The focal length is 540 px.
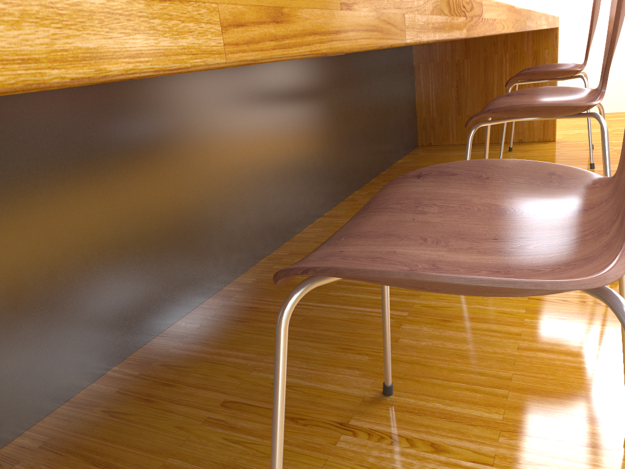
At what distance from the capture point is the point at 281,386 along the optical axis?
20.4 inches

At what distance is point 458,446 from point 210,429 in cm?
39

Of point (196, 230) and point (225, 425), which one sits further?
point (196, 230)

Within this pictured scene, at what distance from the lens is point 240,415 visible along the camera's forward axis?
0.91 metres

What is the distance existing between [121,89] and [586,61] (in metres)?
1.89

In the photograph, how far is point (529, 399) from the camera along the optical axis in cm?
87

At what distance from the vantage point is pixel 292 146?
1769 mm

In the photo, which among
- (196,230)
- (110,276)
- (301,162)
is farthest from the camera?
(301,162)

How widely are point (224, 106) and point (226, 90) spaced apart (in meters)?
0.04

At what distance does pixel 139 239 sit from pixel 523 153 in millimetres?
2052

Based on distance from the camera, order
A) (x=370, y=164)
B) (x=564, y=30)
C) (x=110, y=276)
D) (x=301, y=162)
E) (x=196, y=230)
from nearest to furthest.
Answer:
(x=110, y=276) < (x=196, y=230) < (x=301, y=162) < (x=370, y=164) < (x=564, y=30)

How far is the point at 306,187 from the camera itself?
73.7 inches

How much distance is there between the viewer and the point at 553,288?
363 mm

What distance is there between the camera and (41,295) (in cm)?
96

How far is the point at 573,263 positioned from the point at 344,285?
0.95m

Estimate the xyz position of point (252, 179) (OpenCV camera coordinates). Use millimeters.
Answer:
(-172, -159, 1563)

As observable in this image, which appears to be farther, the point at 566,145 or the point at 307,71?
the point at 566,145

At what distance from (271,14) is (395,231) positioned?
380mm

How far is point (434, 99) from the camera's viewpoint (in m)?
3.00

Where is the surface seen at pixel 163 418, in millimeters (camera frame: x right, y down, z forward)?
(-257, 316, 932)

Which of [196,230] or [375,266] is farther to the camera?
[196,230]

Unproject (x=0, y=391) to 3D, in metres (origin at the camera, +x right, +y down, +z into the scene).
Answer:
(-0.52, 0.26, 0.90)

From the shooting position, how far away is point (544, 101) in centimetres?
147
